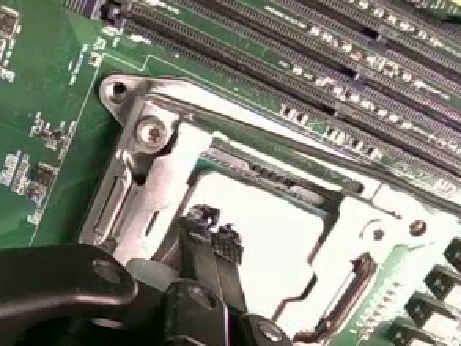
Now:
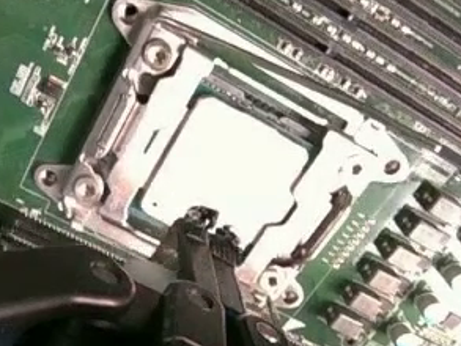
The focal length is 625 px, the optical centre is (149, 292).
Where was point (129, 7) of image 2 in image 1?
[117, 85]
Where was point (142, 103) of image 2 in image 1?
[139, 183]
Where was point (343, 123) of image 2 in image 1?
[359, 187]
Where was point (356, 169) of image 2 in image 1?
[378, 233]
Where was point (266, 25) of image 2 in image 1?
[266, 92]
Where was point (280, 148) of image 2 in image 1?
[293, 219]
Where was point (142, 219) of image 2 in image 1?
hidden
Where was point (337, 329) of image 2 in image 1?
out of view
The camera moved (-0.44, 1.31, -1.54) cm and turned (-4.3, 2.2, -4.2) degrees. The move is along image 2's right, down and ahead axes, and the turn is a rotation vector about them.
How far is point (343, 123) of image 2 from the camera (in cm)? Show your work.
Match in image 1: (359, 187)
Lens distortion: small
Corrected for the turn = (359, 187) rotated by (4.3, -2.2, 4.2) degrees = (344, 155)
Shift in y = 155 - 123 = 32 px
Pixels from centre = 155 - 292 = -137 px
Depth = (focal length * move down - pixels from centre * move ahead) / shift = (625 * 1.31 - (-137) * (-1.54)) / 32 = (818.75 - 210.98) / 32 = 607.77 / 32 = 19.0 cm
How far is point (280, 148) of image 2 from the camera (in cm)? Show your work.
Match in image 1: (293, 219)
Lens distortion: small
Corrected for the turn = (293, 219) rotated by (4.3, -2.2, 4.2) degrees = (276, 182)
Shift in y = 182 - 148 = 34 px
Pixels from centre = 182 - 292 = -110 px
Depth = (focal length * move down - pixels from centre * move ahead) / shift = (625 * 1.31 - (-110) * (-1.54)) / 34 = (818.75 - 169.4) / 34 = 649.35 / 34 = 19.1 cm
